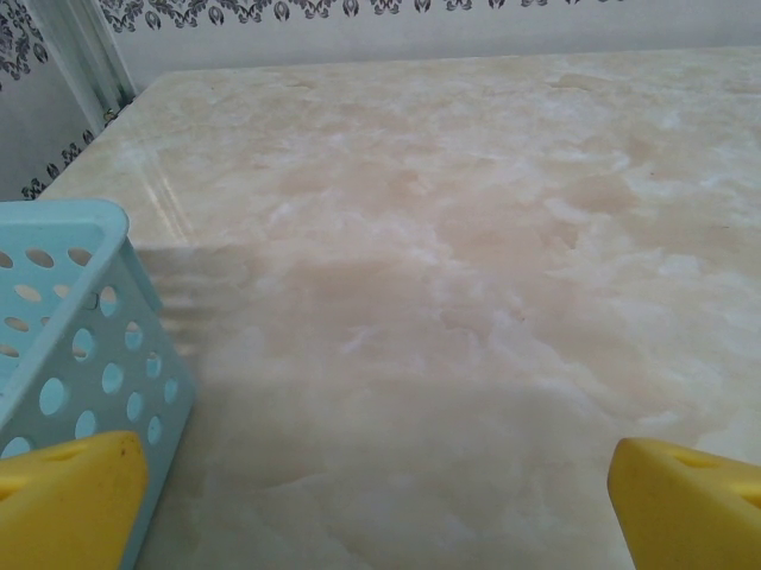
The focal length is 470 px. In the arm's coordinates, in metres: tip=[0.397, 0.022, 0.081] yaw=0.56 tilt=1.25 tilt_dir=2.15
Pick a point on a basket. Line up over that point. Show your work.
Basket: at (88, 272)
Spot straight below the gripper: (388, 561)
Offset right in the image ≈ -0.073 m
Offset up in the image ≈ 0.045 m
Image right, in the arm's axes = (cos(yaw), sin(yaw)) = (cos(0.56), sin(0.56)) = (0.847, 0.531)
Image up, in the arm's axes = (-sin(yaw), cos(yaw)) = (-0.531, 0.847)
Move = offset right * image right + offset up * image up = -0.073 * (0.847, 0.531) + 0.045 * (-0.531, 0.847) = (-0.086, -0.001) m
Target = tip + move = (0.397, 0.022) + (-0.086, -0.001) = (0.311, 0.021) m
Length of the move = sqrt((-0.086)^2 + (-0.001)^2) = 0.086 m
Lined up before the move (within 0.02 m)? 0.086 >= 0.02, so no
